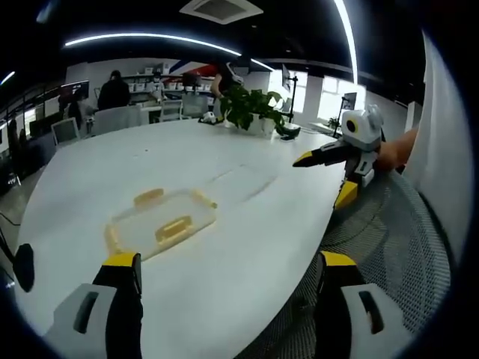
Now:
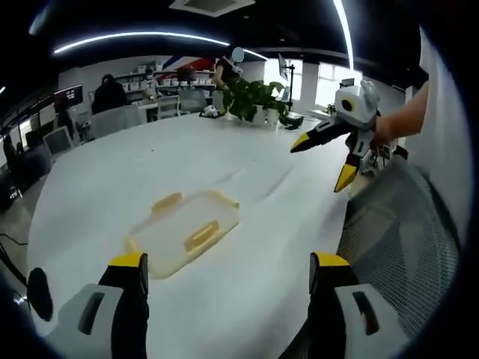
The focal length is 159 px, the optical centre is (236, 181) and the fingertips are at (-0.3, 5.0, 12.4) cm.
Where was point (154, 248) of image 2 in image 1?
[129, 235]
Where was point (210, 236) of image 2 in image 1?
[182, 230]
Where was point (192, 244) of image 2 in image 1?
[163, 235]
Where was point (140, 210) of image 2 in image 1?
[125, 203]
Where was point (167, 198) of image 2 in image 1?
[148, 192]
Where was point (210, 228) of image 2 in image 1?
[181, 222]
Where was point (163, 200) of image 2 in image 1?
[145, 194]
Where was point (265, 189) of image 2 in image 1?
[248, 193]
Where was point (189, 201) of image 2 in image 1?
[171, 198]
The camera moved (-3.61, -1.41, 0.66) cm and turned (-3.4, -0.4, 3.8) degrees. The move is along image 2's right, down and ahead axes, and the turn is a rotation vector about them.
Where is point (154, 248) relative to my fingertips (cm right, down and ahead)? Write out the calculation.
Same point in image 1: (129, 235)
Lens distortion: too large to triangulate
Depth by eye ≈ 19.7 cm
Right of the camera ≈ -12.0 cm
Down from the camera ≈ 9.9 cm
Offset = (right, down, depth) - fingertips = (-12.0, 9.9, 19.7) - (-0.3, 5.0, 12.4) = (-11.7, 4.9, 7.3) cm
Would closing now pinch that exact spot? no
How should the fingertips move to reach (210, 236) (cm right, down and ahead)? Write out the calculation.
Same point in image 1: (182, 230)
Lens distortion: too large to triangulate
Depth by eye ≈ 21.1 cm
Right of the camera ≈ -3.6 cm
Down from the camera ≈ 7.7 cm
Offset = (right, down, depth) - fingertips = (-3.6, 7.7, 21.1) - (-0.3, 5.0, 12.4) = (-3.3, 2.7, 8.7) cm
Would closing now pinch that exact spot? no
